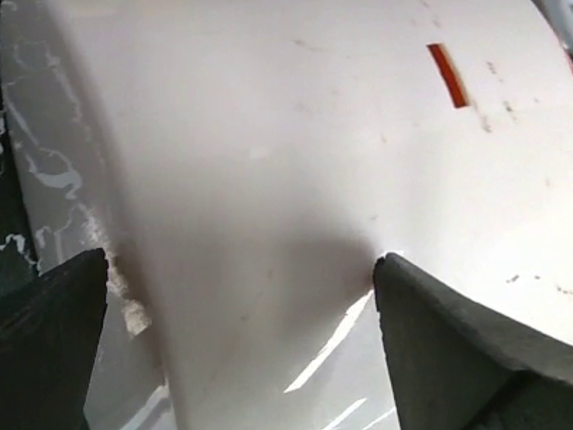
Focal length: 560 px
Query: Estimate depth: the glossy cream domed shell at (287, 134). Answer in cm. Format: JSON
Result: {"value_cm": 14.2}
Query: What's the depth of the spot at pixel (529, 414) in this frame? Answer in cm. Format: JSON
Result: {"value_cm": 7.3}
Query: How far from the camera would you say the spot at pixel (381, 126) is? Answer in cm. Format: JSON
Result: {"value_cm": 15.6}
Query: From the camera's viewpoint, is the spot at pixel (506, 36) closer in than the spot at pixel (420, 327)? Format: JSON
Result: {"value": false}
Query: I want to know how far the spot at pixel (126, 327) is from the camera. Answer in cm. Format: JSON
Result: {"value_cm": 14.6}
